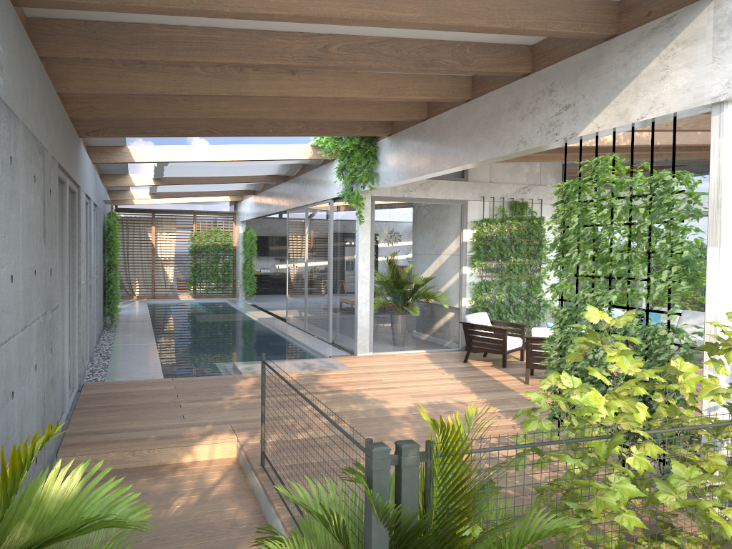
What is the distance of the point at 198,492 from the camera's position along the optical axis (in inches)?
196

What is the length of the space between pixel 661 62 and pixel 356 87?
304 centimetres

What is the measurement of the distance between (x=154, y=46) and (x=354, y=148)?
503cm

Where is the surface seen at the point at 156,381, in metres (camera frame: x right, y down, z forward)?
(-2.74, 1.40, 8.28)

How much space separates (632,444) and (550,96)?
301 cm

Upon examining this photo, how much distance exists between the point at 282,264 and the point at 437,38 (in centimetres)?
2039

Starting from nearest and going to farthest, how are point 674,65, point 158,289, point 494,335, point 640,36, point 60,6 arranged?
point 60,6
point 674,65
point 640,36
point 494,335
point 158,289

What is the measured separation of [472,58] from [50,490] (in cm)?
484

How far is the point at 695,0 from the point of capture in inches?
165

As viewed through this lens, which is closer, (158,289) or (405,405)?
(405,405)

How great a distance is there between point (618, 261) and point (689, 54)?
1.57 meters

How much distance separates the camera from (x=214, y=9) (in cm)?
383

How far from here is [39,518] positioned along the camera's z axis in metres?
2.25

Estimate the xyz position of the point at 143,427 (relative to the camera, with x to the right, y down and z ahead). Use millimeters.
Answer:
(-2152, 1482, 6126)

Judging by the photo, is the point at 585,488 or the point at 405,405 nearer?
the point at 585,488

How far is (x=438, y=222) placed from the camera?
10994 millimetres

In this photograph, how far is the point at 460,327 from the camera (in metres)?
11.2

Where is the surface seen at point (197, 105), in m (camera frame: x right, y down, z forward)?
(-1.88, -1.88, 7.07)

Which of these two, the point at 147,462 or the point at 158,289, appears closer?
the point at 147,462

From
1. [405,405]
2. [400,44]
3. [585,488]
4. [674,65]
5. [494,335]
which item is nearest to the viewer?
[585,488]

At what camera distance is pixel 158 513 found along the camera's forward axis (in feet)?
15.0

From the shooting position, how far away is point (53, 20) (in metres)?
4.54

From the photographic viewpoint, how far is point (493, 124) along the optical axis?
256 inches
